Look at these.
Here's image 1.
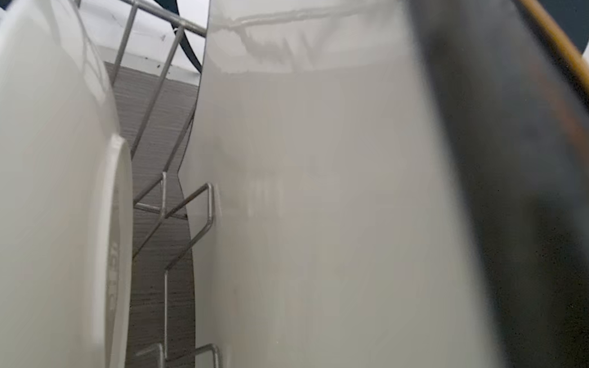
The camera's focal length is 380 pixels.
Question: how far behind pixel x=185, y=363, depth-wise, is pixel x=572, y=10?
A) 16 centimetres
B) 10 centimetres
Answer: A)

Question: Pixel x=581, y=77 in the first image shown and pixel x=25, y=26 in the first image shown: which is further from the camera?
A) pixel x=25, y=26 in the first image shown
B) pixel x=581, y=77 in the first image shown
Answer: B)

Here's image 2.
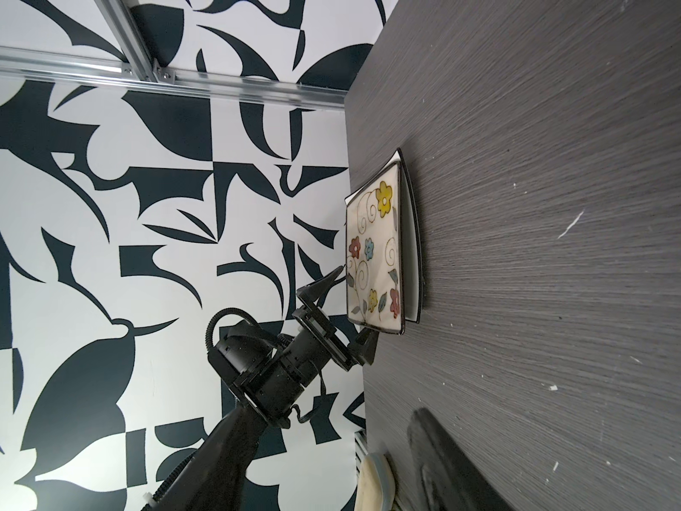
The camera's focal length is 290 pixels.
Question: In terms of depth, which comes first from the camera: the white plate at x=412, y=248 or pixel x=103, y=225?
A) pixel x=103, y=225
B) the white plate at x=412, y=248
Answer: B)

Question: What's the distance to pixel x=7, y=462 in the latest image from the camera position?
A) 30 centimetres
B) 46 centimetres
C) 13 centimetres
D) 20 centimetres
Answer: B)

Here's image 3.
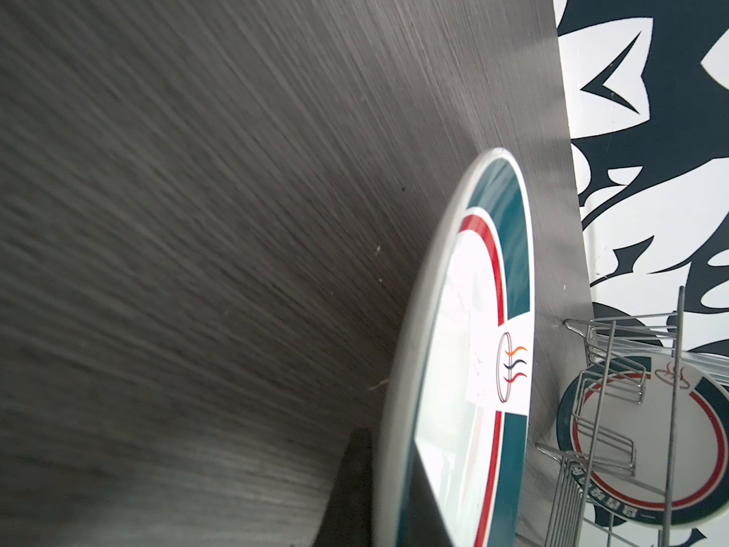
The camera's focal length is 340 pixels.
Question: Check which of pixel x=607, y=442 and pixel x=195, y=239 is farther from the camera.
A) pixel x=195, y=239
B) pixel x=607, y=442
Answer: B)

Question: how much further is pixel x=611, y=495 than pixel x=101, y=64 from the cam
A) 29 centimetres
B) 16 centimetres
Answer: A)

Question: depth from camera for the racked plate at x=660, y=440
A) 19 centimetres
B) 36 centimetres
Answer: B)

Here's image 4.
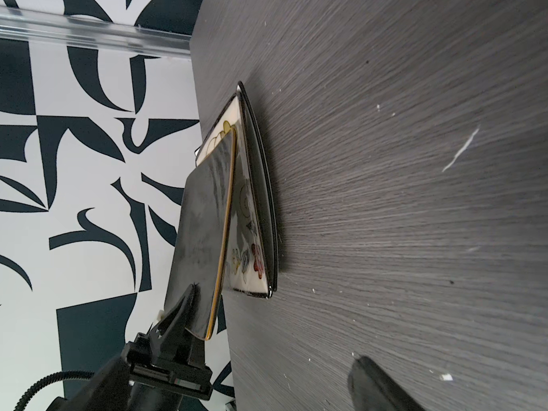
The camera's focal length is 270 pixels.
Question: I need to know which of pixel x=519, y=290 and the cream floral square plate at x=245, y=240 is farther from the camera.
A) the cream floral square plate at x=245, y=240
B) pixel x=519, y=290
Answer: A)

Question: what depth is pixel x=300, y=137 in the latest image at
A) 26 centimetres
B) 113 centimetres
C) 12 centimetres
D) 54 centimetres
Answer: A)

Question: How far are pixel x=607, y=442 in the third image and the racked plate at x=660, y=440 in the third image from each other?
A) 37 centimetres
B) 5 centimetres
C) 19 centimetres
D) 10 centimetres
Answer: B)

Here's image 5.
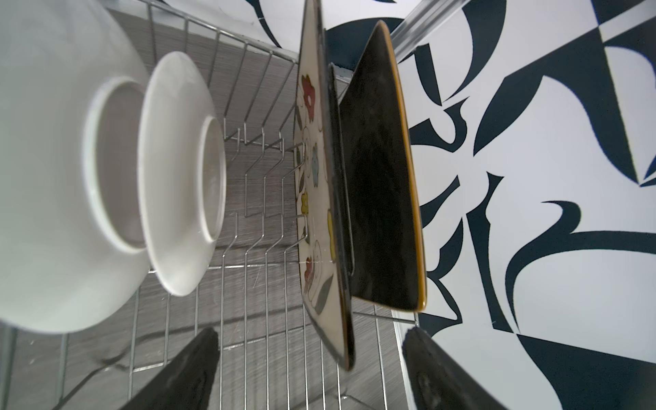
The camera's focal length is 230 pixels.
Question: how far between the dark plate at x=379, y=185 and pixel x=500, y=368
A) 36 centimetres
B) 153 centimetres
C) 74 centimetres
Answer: A)

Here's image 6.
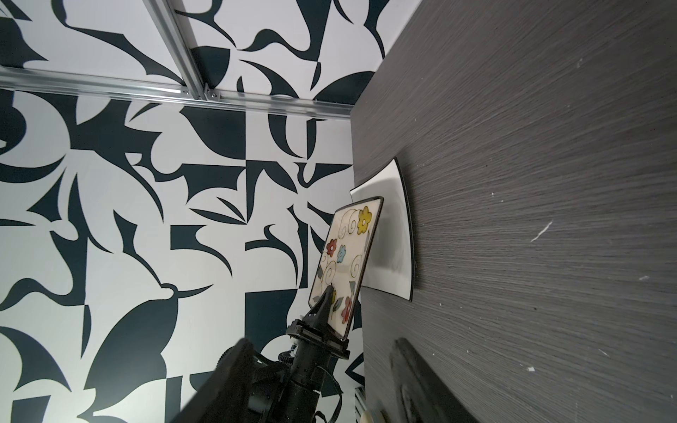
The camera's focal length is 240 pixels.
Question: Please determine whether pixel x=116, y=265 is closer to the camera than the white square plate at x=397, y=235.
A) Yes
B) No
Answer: B)

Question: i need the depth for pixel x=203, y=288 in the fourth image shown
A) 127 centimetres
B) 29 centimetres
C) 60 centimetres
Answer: B)

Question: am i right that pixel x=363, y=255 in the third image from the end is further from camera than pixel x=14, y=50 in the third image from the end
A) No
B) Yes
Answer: A)

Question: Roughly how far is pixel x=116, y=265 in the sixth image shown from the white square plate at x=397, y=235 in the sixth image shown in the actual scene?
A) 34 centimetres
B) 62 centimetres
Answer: B)

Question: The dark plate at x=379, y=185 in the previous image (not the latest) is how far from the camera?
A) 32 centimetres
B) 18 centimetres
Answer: B)

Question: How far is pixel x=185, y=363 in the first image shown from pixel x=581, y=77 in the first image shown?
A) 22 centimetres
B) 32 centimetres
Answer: A)

